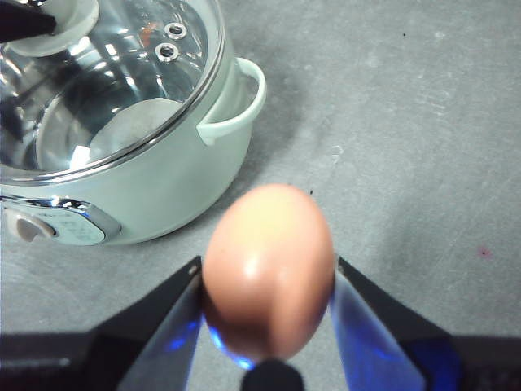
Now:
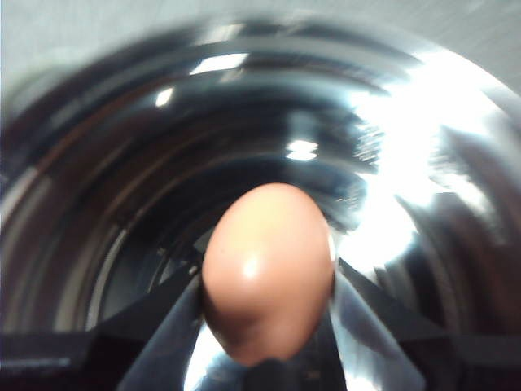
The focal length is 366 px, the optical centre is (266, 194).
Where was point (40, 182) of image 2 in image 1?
out of view
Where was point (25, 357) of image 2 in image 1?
on the gripper
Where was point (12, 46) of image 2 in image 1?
out of view
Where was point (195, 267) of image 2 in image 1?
on the gripper
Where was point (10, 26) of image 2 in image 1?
out of view
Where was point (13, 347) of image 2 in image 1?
on the gripper
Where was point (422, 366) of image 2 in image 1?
on the gripper
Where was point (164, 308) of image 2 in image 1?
on the gripper
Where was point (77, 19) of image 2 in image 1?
out of view
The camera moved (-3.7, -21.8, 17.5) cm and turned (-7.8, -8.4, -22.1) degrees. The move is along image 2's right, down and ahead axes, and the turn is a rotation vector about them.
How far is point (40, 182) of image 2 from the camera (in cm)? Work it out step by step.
Same point in image 1: out of view, so can't triangulate
Depth ≈ 17.0 cm
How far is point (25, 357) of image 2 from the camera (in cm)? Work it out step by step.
Same point in image 1: it moves with the camera, so can't triangulate
Depth ≈ 5.3 cm
